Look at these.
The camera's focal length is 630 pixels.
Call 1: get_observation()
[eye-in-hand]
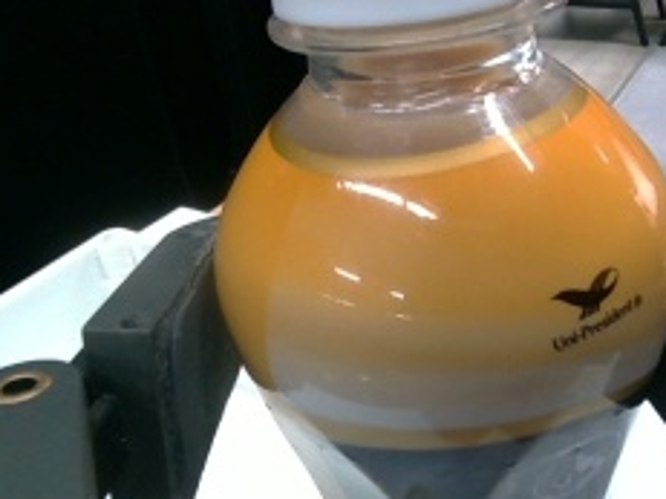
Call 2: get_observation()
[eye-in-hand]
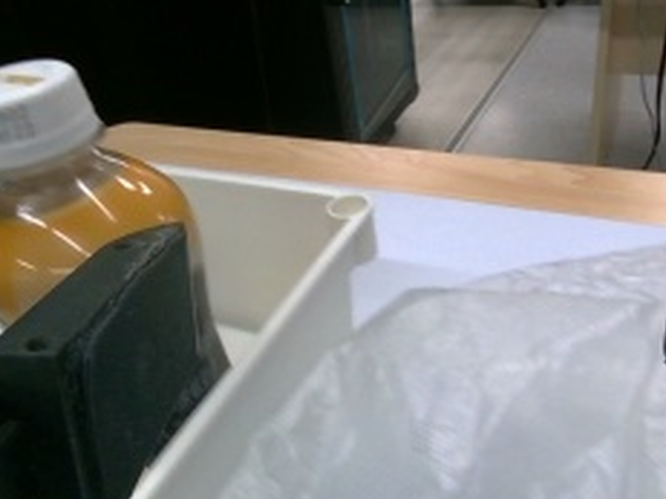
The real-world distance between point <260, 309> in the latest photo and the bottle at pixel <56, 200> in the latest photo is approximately 0.5 ft.
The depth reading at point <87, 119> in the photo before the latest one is 4.0 ft.
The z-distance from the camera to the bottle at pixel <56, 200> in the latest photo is 0.5 ft.
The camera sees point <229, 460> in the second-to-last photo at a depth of 1.1 ft.
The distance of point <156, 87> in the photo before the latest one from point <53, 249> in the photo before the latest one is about 1.3 ft.
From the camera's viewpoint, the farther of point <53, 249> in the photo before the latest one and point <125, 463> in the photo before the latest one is point <53, 249> in the photo before the latest one.
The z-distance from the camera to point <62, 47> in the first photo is 3.8 ft.
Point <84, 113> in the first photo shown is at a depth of 4.0 ft.
